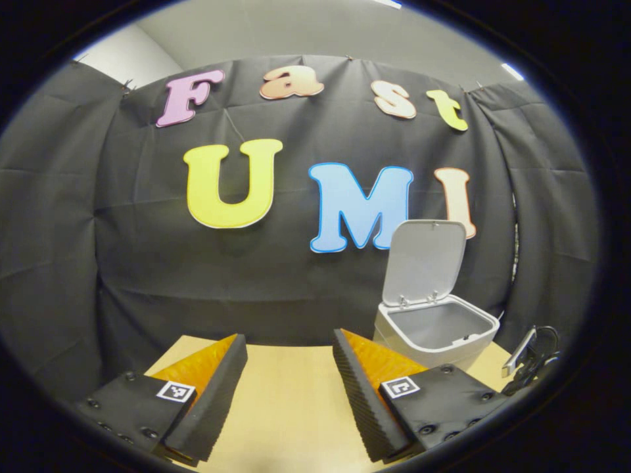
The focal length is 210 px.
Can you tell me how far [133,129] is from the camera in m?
0.58

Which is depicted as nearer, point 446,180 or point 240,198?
point 240,198

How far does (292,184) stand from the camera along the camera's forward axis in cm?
70.3

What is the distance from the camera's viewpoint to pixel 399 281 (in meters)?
0.43

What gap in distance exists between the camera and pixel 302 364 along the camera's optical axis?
573 mm

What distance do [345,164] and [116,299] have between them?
120.4 centimetres

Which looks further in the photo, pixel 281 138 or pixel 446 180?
pixel 446 180

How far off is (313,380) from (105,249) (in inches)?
40.60

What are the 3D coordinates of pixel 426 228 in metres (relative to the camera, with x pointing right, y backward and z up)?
(0.246, -0.416, 0.020)

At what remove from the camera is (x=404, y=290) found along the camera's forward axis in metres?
0.43

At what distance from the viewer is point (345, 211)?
2.383ft

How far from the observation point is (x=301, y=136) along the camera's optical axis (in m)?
0.70

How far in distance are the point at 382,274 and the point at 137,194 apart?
103.3 centimetres

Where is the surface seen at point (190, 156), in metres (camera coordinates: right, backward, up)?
(-0.456, -0.633, 0.352)

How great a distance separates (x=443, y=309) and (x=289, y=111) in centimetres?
91.2

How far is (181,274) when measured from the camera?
64.9 centimetres

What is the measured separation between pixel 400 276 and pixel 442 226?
163 mm

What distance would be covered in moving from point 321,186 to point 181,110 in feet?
2.38

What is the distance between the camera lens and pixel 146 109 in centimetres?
58.1

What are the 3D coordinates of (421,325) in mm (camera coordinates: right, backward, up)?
(281, -444, -250)
